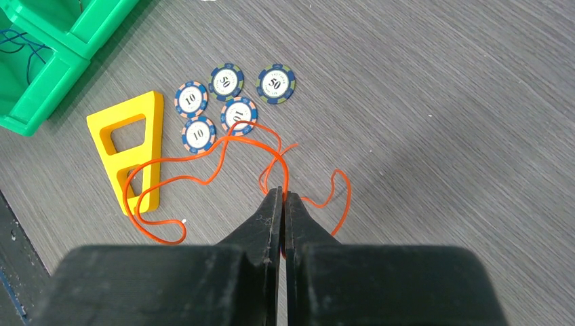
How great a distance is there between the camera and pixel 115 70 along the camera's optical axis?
1.147 feet

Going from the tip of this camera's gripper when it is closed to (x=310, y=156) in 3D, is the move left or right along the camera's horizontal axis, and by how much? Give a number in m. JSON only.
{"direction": "right", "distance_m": 0.024}

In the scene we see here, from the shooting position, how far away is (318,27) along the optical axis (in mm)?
284

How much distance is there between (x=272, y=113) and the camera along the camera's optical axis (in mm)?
292

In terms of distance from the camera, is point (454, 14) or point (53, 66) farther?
point (53, 66)

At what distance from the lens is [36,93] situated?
327 millimetres

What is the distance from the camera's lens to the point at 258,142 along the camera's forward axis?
0.289 meters

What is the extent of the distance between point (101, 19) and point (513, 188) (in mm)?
427

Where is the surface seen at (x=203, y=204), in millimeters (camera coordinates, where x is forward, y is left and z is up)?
(308, 90, -42)

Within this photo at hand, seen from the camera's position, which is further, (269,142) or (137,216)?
(137,216)

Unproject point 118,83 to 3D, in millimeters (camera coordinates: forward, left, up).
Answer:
(347, 204, 95)

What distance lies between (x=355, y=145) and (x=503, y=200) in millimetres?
126

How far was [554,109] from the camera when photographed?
0.228m

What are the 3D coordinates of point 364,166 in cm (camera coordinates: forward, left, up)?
(26.5, -6.8, -0.2)

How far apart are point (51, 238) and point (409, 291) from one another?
46.1cm

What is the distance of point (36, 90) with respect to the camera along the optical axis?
32.5 cm

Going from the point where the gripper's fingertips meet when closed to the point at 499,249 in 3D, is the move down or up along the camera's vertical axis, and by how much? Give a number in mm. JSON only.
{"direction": "down", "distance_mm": 52}

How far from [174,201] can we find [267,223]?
24.9 centimetres

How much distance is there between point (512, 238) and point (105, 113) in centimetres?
41.6

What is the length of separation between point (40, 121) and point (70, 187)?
0.085 metres

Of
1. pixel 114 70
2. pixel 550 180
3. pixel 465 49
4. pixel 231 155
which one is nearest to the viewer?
pixel 550 180

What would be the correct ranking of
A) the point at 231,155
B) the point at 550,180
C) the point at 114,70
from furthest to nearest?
the point at 114,70, the point at 231,155, the point at 550,180

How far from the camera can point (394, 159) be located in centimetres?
25.8

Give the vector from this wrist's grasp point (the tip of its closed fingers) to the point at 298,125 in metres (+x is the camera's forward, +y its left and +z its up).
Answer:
(0.135, -0.012, 0.053)

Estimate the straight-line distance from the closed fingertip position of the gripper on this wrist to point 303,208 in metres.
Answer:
0.034

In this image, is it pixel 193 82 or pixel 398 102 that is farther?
pixel 193 82

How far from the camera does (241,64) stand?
30.5 cm
